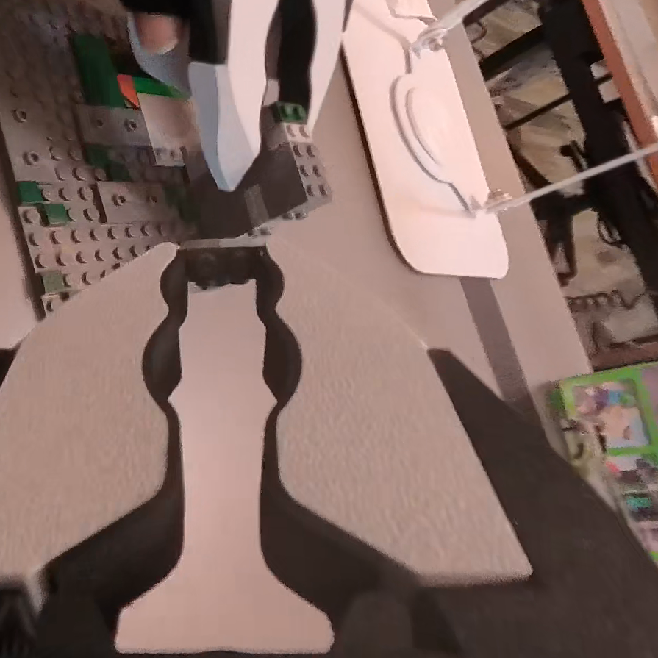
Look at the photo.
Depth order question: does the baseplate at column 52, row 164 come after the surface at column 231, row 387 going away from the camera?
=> No
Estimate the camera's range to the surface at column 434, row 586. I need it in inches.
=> 2.7 in
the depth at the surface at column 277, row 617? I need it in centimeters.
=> 23.7 cm
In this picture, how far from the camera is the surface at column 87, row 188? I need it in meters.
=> 0.206 m
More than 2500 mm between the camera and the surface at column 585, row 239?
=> Yes
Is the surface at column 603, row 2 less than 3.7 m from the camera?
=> Yes
